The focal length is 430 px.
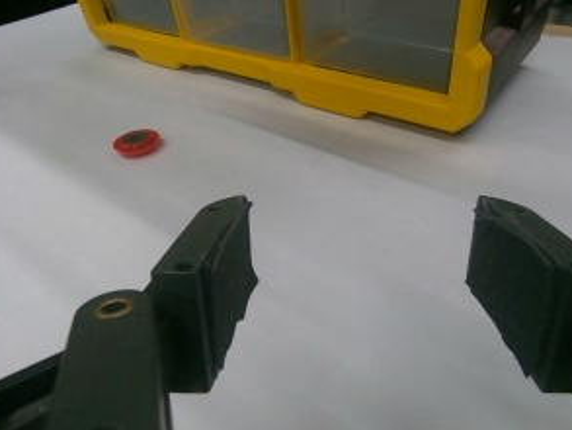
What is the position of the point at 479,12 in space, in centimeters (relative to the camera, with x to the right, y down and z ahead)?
(9.8, -10.3, 20.7)

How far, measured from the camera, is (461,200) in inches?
8.54

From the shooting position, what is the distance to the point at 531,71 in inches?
12.60

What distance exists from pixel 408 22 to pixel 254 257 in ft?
0.527

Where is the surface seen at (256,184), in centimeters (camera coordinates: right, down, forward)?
(-1.6, -1.7, 24.8)

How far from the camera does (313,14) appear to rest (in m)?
0.279

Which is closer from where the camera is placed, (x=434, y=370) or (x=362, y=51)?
(x=434, y=370)

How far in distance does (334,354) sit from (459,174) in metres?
0.132

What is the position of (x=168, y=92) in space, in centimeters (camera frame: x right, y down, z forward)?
(-9.4, -10.0, 35.7)

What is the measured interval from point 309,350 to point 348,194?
97mm

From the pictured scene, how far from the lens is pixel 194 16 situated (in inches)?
13.84

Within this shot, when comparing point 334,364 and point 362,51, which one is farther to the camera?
point 362,51

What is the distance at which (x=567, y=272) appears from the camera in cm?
6.7

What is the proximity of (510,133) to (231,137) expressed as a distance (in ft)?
0.598

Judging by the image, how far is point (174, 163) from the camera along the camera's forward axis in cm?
27.6

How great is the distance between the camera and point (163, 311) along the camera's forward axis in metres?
0.074

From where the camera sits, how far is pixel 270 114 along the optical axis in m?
0.311

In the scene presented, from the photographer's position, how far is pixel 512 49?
0.832 feet

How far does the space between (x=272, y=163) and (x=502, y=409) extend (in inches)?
7.06

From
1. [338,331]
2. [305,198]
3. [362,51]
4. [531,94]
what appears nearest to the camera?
[338,331]

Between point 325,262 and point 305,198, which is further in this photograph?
point 305,198

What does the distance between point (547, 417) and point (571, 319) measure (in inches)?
3.44

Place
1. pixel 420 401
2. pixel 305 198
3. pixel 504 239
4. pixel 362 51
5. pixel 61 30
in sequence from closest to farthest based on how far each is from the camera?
pixel 504 239, pixel 420 401, pixel 305 198, pixel 362 51, pixel 61 30
